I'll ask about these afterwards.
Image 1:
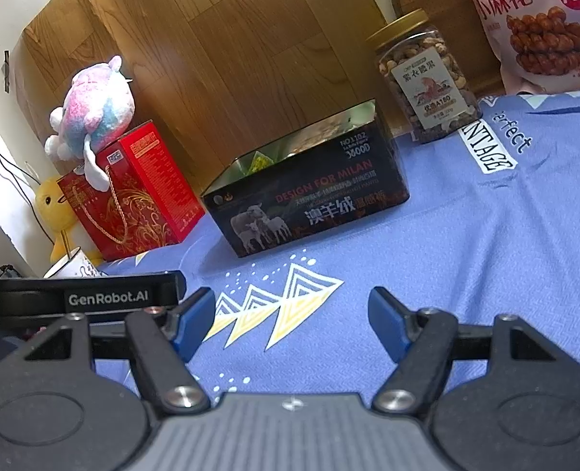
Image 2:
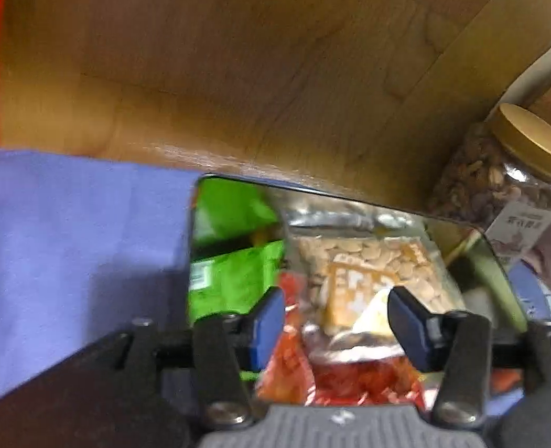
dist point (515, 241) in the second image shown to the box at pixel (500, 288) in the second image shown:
9.2 centimetres
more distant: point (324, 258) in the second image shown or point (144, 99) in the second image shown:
point (144, 99) in the second image shown
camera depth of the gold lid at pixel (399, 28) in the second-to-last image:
36.3 centimetres
